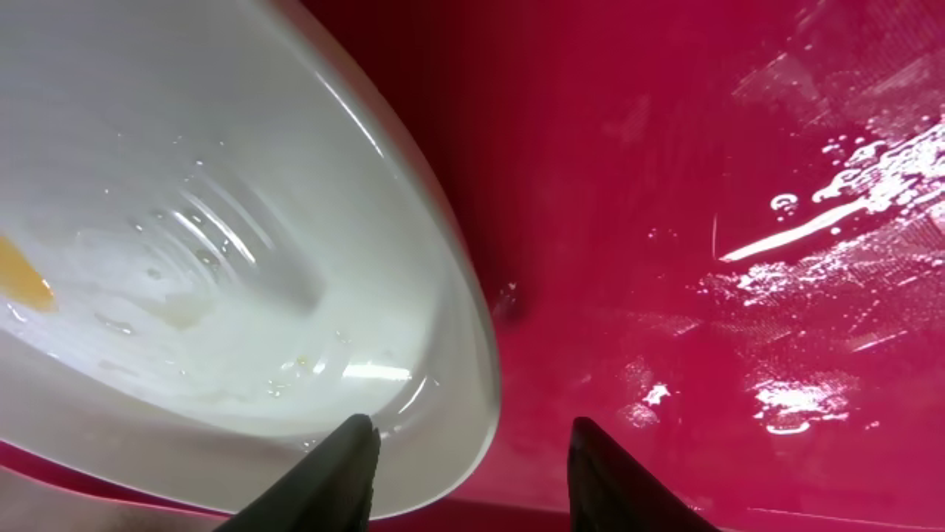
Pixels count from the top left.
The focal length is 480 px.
In the camera picture, the vertical way to aim at the plate located at (222, 266) is up.
With the gripper as reference, the plate located at (222, 266) sits to the left.
